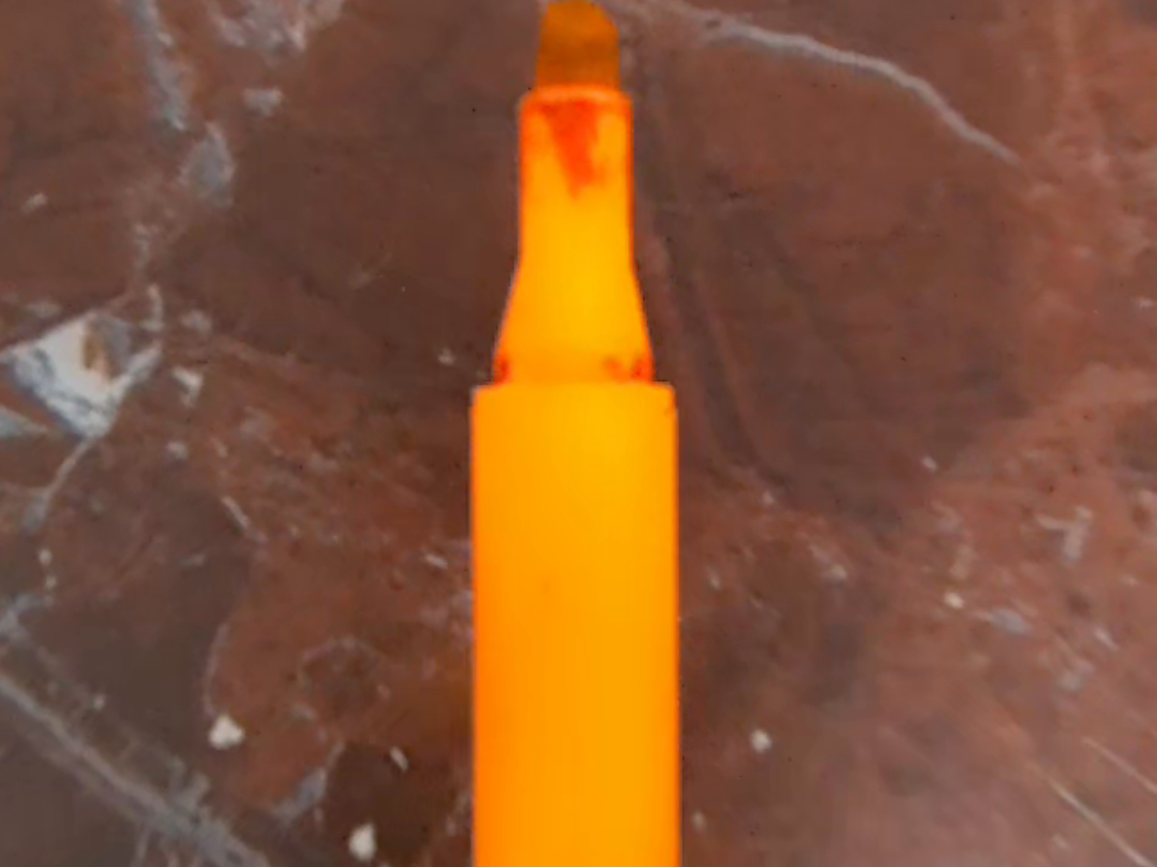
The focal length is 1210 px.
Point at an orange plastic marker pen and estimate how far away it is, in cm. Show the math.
Location: (574, 421)
Edge pixels: (474, 784), (677, 783)
Apparent span = sqrt((677 - 474)**2 + (784 - 783)**2) = 203 px
Real span ~ 1.5 cm
Depth = focal length * real span / apparent span = 1210 * 1.5 / 203 = 8.9 cm
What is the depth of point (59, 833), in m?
0.109
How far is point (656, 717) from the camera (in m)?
0.087
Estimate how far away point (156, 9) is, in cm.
10.8
